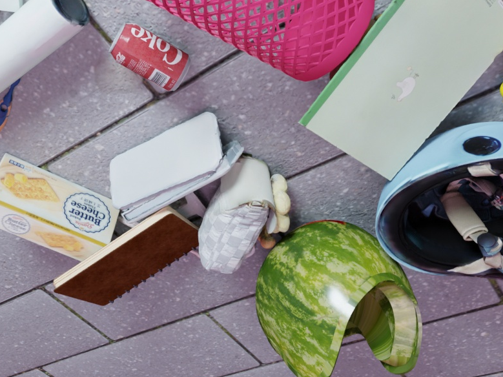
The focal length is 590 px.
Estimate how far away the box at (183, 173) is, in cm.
86.2
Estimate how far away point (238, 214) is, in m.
0.846
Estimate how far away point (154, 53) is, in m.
0.732
